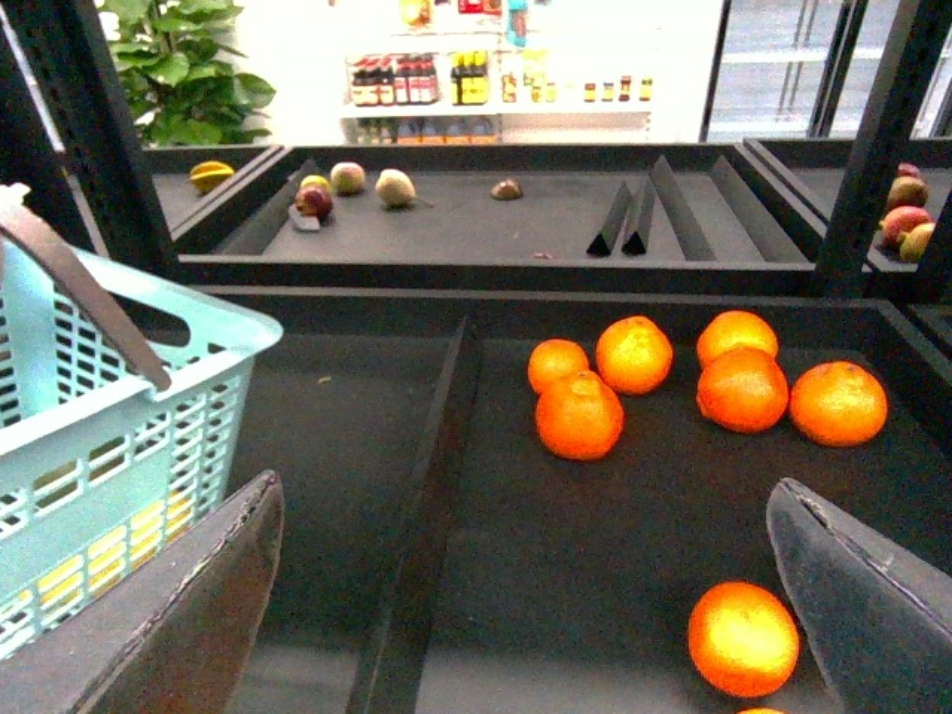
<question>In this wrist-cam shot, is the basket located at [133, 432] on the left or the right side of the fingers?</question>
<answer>Should be left.</answer>
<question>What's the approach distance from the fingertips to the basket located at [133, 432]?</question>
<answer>18.6 cm along the approach axis.</answer>
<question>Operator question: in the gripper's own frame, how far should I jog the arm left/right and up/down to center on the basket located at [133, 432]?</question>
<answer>It's 19.8 cm left and 12.6 cm down.</answer>
